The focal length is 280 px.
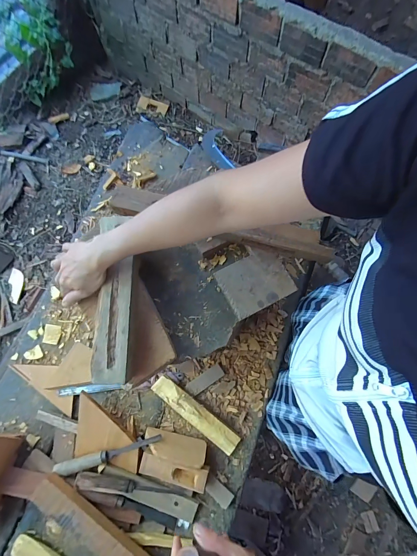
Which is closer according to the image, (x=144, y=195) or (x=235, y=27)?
(x=144, y=195)

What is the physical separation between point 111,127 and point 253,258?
153.0 cm

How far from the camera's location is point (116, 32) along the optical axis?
147.8cm

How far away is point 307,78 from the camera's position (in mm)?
1061

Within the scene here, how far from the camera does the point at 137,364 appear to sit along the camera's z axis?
472 millimetres

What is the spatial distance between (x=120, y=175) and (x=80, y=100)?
3.952 ft

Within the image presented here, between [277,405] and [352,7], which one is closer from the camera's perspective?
[277,405]

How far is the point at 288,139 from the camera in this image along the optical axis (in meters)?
1.347

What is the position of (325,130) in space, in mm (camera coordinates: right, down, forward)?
(92, -116, 222)

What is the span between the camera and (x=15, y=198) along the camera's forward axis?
144.5 cm

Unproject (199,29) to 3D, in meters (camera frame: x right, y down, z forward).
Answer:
(-0.037, -1.042, 1.183)

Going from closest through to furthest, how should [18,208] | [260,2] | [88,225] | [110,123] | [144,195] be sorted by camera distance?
[144,195], [88,225], [260,2], [18,208], [110,123]

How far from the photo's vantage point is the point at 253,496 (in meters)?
1.105

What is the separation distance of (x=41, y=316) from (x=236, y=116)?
1.295 meters

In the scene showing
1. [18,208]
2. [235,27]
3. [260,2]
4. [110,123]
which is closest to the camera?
[260,2]

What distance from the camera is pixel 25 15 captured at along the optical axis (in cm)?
133.7

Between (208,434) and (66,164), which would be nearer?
(208,434)

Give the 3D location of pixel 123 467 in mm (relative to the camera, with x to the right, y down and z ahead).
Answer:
(-190, 426, 633)

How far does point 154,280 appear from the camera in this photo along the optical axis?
1.888 ft

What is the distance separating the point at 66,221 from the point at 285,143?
1162mm

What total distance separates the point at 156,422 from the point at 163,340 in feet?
1.024

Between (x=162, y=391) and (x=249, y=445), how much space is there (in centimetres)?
23.8

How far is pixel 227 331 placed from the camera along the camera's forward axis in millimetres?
552
